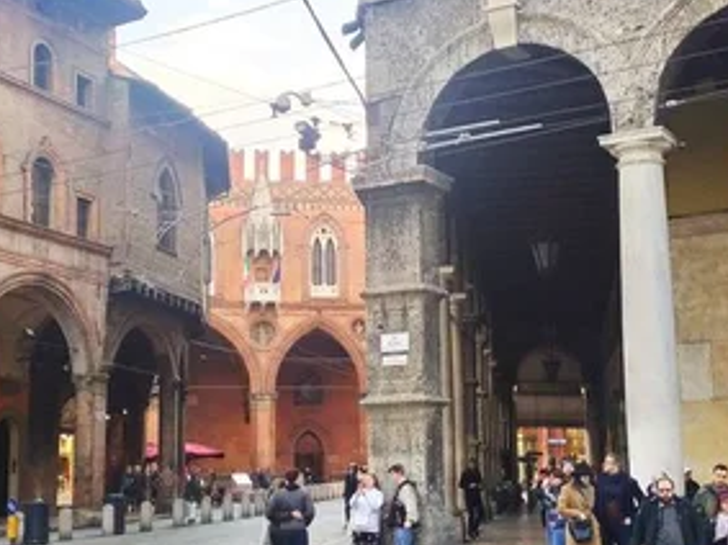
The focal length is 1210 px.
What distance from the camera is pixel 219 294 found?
56.2 meters

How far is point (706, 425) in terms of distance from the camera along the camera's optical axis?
1744 centimetres

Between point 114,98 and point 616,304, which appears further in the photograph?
point 114,98

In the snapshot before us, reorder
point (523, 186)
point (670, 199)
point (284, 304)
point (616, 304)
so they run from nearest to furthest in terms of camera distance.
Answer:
1. point (670, 199)
2. point (523, 186)
3. point (616, 304)
4. point (284, 304)

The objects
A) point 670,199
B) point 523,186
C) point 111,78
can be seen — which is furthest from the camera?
point 111,78

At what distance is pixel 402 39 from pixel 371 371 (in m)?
4.47

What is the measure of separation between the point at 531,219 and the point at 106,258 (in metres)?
13.6

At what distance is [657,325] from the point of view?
14169 millimetres

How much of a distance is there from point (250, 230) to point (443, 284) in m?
40.0

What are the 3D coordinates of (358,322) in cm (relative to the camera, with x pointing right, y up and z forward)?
(-27, -233, 5653)

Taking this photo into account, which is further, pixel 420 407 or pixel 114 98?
pixel 114 98

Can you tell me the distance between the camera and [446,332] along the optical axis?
18.6 m

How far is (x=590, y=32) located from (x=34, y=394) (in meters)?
24.4

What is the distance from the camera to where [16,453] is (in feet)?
112

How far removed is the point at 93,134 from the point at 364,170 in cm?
1811

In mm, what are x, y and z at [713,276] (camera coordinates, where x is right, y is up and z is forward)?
(4872, -54, 17696)

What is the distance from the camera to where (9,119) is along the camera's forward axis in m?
29.2

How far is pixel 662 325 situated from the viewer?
14.2 metres

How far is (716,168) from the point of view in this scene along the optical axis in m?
17.9

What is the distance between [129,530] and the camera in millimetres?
30664

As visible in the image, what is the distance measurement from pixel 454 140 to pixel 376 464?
14.4 ft

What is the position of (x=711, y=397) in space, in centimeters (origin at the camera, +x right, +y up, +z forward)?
(477, -173, 1747)
